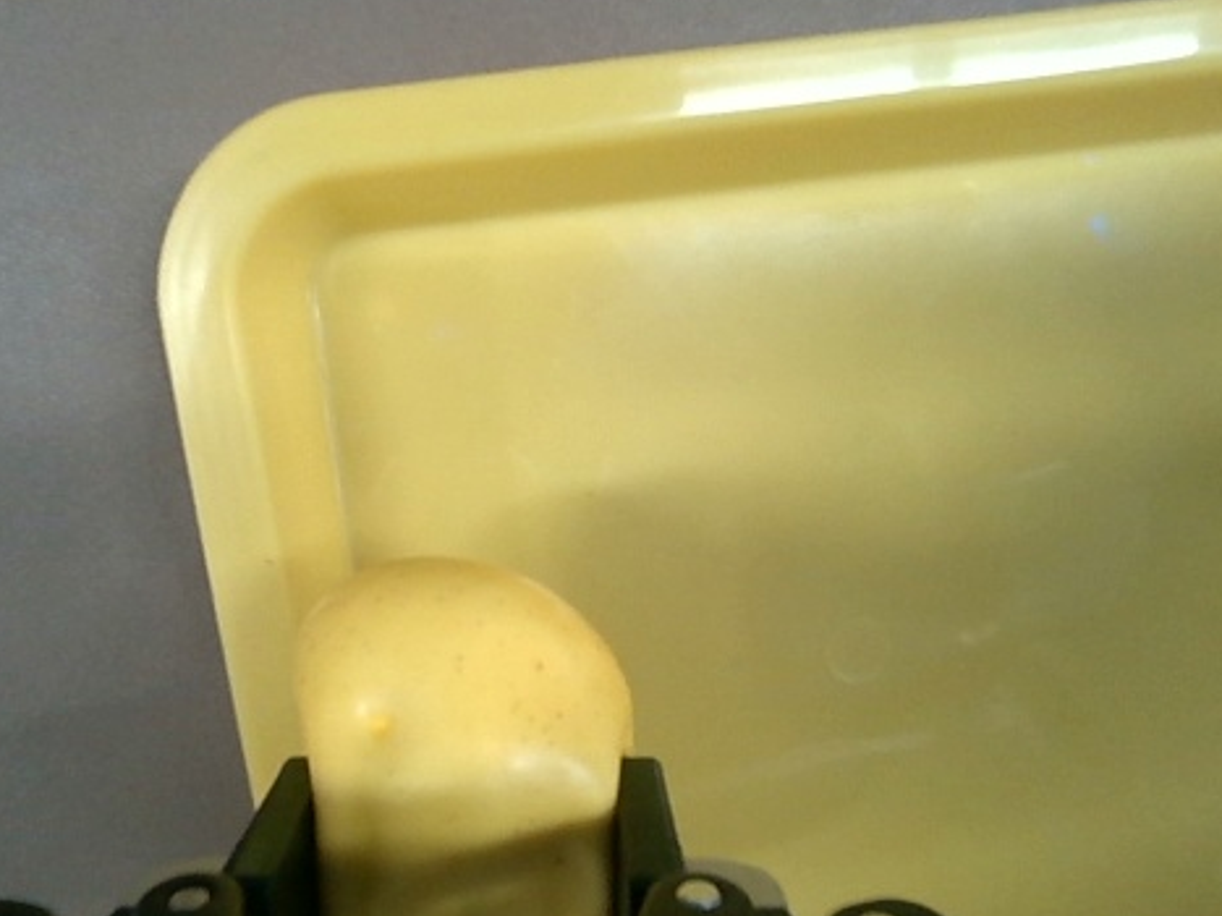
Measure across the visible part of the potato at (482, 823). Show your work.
Real span ≈ 3.9 cm
Endpoints: (318, 827), (608, 821)
Span in pixels = √((608 - 318)² + (827 - 821)²) = 290 px
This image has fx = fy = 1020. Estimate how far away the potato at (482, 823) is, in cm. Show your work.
Distance = focal length × real span / span in pixels = 1020 × 3.9 / 290 = 13.7 cm
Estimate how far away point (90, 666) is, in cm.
23.2
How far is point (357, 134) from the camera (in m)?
0.195
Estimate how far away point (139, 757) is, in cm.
23.5
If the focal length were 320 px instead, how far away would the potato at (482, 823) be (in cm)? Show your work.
Distance = focal length × real span / span in pixels = 320 × 3.9 / 290 = 4.3 cm
